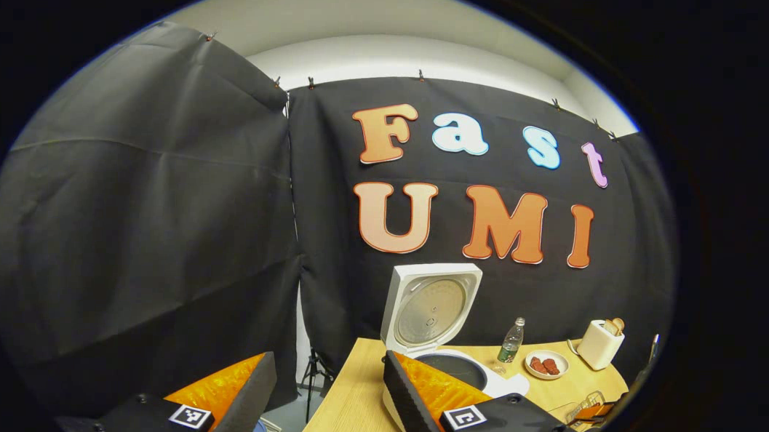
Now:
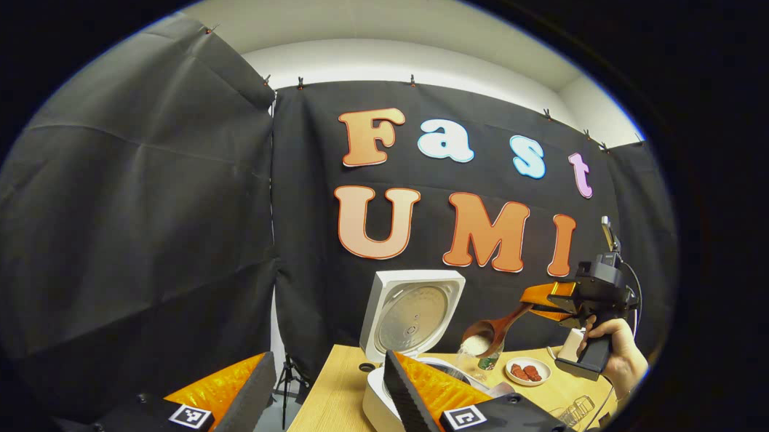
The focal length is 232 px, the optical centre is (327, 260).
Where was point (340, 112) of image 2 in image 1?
[354, 110]
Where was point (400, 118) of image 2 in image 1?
[413, 113]
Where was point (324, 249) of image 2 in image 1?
[346, 244]
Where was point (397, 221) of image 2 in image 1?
[416, 215]
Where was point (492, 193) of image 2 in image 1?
[509, 185]
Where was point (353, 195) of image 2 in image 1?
[372, 191]
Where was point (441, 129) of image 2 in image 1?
[454, 123]
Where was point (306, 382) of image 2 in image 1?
[330, 376]
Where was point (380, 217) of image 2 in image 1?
[400, 212]
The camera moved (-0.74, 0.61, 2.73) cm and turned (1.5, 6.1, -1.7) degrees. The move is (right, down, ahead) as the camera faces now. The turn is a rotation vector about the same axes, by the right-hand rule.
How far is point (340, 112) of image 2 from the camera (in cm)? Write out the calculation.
In image 1: (354, 110)
Lens distortion: too large to triangulate
Depth ≈ 82.8 cm
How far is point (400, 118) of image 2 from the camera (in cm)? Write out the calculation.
In image 1: (413, 113)
Lens distortion: too large to triangulate
Depth ≈ 77.3 cm
